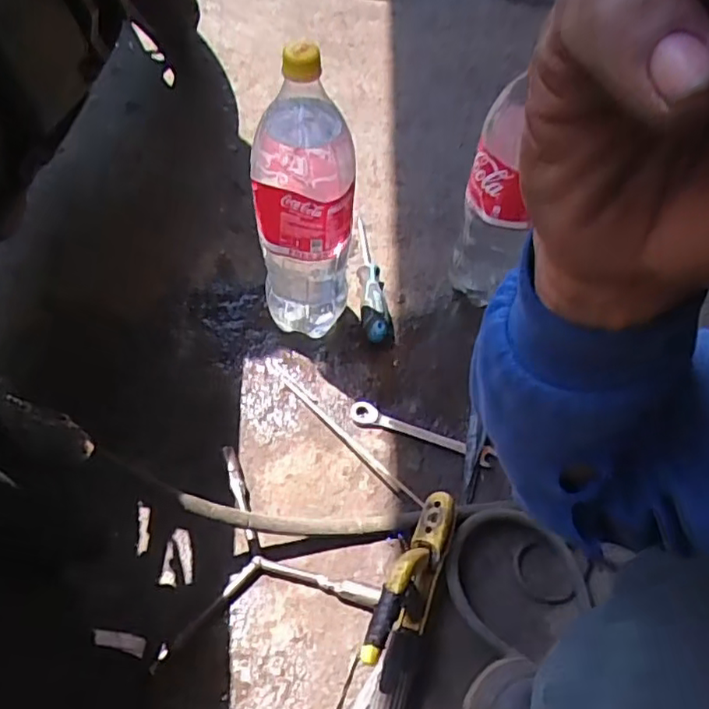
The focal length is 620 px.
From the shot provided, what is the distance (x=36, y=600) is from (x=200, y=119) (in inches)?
27.37

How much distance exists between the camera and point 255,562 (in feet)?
1.918

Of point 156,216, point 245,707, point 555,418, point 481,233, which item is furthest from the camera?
point 156,216

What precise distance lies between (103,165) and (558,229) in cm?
81.8

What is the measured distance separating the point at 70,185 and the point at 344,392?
46.1cm

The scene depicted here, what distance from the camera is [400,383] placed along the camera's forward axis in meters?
0.720

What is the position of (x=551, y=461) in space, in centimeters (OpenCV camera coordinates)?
(9.2, 5.0, 29.0)

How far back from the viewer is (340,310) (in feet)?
2.573

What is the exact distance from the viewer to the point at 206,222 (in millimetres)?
836

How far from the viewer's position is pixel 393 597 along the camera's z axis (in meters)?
0.506

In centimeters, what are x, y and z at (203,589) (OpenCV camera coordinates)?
(-14.1, 22.0, 58.4)

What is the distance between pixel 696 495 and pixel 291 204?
407 millimetres

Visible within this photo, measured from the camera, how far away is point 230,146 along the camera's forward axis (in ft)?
3.060

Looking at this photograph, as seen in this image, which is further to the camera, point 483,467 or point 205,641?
point 483,467

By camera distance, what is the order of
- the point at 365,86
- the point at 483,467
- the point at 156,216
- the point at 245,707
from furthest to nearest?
the point at 365,86 > the point at 156,216 > the point at 483,467 > the point at 245,707

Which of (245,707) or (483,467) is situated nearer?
(245,707)

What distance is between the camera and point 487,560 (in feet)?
1.987

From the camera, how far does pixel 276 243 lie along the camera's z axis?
61.0 cm

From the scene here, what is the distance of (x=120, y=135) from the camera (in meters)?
0.876

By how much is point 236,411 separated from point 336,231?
23.3 cm

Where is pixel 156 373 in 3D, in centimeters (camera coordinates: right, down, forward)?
(-22.6, 2.2, 71.3)

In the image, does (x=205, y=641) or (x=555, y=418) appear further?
(x=205, y=641)

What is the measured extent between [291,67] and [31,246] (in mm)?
465
